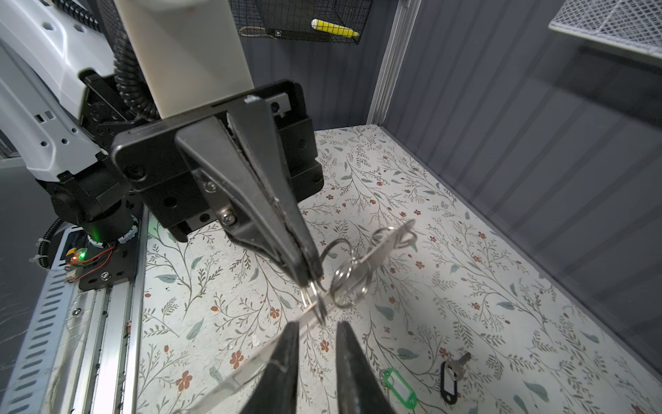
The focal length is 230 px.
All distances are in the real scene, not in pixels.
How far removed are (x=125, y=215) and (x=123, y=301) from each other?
133 millimetres

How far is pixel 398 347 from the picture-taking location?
0.35m

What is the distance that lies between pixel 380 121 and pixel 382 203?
428 millimetres

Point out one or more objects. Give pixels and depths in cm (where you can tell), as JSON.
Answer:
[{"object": "long metal strip", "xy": [379, 251]}, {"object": "black tag", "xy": [449, 384], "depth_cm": 32.5}, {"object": "keyring", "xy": [399, 389]}]

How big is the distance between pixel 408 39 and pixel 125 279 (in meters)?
0.89

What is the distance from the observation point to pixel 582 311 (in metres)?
0.43

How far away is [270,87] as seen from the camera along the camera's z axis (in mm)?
137

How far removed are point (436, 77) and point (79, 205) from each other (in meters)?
0.81

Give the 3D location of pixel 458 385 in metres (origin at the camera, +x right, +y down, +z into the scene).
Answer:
(0.196, 0.242, 0.326)

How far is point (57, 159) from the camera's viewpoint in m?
0.29

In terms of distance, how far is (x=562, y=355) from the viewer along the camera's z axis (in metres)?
0.37

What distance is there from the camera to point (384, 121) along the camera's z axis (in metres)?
0.88

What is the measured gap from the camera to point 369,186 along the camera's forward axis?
1.985ft

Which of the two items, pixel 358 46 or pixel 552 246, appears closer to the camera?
pixel 552 246

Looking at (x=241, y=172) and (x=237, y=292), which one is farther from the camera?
(x=237, y=292)

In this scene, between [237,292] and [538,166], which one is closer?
[237,292]

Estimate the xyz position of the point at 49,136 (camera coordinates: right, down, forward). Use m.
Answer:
(-0.321, -0.072, 0.277)

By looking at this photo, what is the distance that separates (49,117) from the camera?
274 mm
